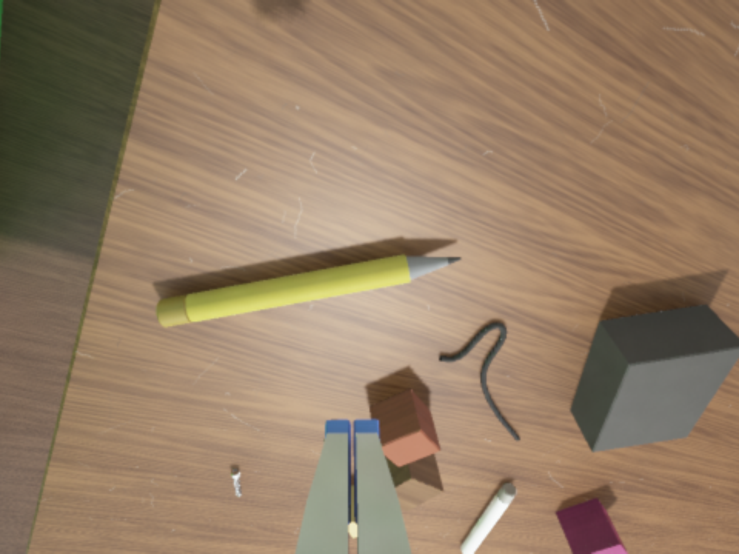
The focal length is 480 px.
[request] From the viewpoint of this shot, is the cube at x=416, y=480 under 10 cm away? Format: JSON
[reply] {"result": false}
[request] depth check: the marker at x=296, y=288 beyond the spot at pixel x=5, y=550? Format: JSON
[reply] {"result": false}
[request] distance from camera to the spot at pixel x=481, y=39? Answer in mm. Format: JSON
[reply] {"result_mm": 164}
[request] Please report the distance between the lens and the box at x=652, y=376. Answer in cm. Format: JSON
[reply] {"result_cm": 26}
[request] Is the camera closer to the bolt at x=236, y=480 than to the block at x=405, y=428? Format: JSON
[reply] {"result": false}
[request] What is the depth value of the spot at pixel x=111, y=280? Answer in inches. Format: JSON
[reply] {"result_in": 8}
